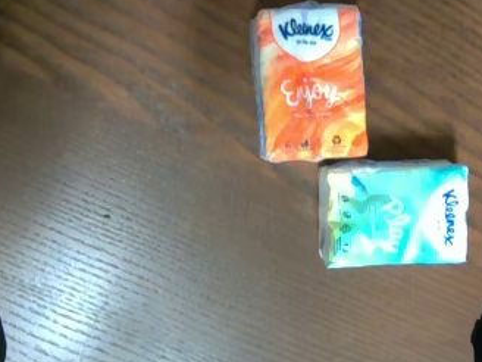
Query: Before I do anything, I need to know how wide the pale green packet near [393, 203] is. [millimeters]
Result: 51
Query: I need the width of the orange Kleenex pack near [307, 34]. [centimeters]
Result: 5.4
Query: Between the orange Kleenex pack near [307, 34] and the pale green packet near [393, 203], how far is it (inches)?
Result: 3.7
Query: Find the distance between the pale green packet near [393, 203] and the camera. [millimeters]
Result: 237
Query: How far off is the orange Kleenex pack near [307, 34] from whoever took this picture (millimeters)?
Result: 229
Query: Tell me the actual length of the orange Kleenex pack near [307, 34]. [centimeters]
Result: 7.6
